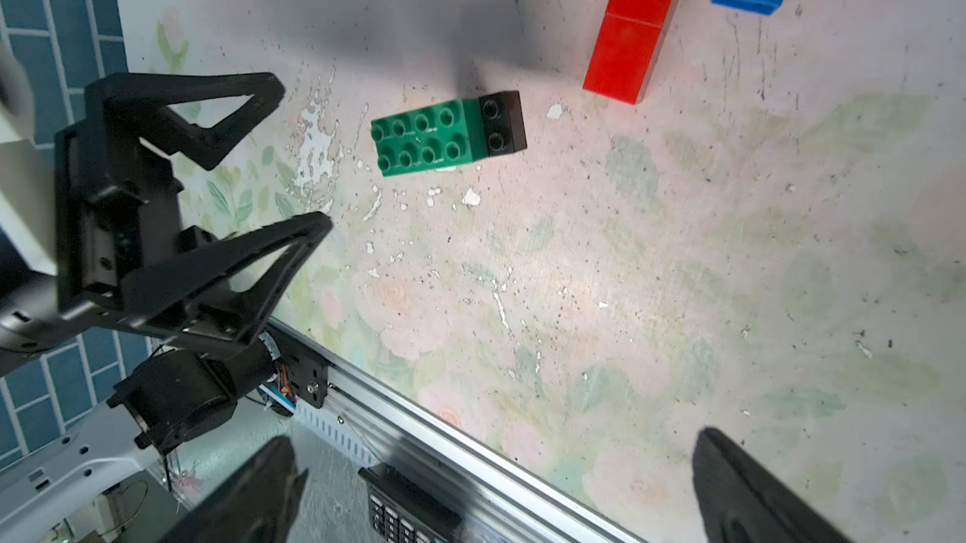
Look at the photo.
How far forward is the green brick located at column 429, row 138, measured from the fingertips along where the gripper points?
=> About 15.6 cm.
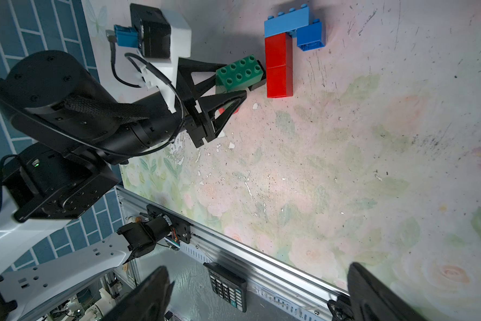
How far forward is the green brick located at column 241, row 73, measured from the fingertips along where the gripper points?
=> About 23.7 cm.
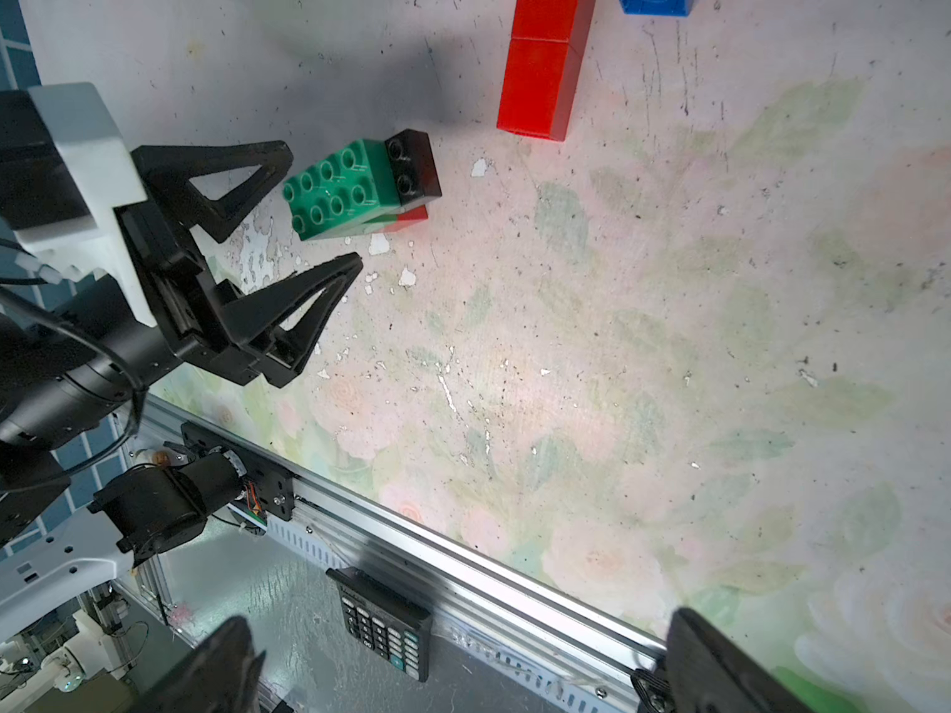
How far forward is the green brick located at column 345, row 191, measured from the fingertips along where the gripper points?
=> About 18.4 cm.
